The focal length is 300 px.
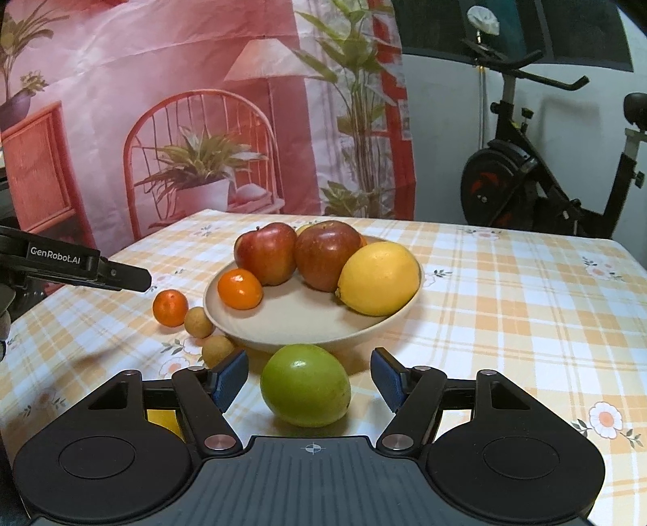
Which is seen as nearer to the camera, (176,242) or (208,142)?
(176,242)

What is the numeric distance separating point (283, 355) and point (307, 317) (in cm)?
11.8

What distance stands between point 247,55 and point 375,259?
0.729m

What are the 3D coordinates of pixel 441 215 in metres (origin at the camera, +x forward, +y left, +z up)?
(1.468, -0.700, 0.359)

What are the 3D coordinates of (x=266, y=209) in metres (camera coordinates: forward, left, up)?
(0.826, 0.121, 0.204)

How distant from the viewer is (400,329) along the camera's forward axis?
226mm

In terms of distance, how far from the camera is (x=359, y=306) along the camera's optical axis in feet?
0.741

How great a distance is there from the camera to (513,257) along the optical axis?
0.297 metres

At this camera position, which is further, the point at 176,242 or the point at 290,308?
the point at 176,242

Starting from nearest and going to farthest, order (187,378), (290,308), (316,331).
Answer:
(187,378) < (316,331) < (290,308)

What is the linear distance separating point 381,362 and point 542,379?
13.4 cm

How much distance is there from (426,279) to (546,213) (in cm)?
102.6

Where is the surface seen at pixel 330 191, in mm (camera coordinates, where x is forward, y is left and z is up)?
(891, -64, 276)

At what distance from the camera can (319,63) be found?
701mm

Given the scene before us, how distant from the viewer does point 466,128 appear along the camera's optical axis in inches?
50.17

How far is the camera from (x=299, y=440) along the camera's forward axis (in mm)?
59

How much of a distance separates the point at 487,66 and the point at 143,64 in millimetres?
1105

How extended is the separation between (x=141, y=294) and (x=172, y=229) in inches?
11.82

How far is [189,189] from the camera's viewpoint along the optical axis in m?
0.705

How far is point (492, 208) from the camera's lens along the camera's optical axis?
1131mm

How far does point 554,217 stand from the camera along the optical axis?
83.0 cm

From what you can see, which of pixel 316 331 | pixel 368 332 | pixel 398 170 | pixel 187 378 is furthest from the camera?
pixel 398 170

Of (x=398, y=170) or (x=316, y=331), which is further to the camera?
(x=398, y=170)
